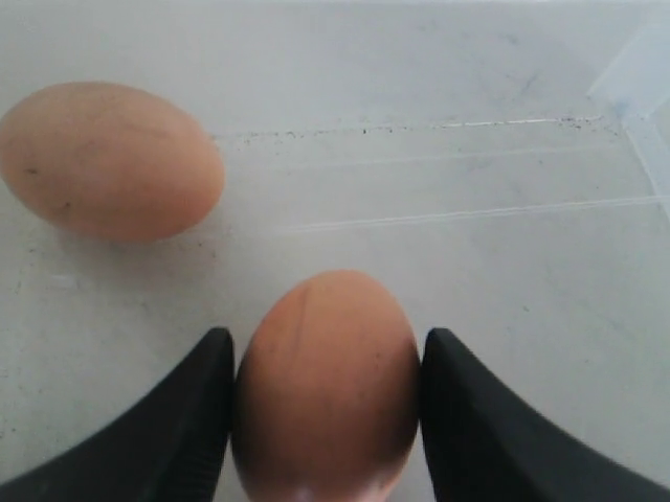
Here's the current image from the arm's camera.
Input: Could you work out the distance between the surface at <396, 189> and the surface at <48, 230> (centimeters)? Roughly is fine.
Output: Estimated: 11 cm.
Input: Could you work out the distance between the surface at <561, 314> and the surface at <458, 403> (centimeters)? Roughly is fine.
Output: Estimated: 10 cm.
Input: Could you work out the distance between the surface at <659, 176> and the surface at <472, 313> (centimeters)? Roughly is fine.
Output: Estimated: 11 cm.
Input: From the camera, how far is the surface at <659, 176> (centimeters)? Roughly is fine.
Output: 21 cm, roughly.
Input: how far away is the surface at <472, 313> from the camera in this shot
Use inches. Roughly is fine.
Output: 7 in.
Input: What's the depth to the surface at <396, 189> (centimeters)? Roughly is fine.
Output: Somewhere near 18 cm.
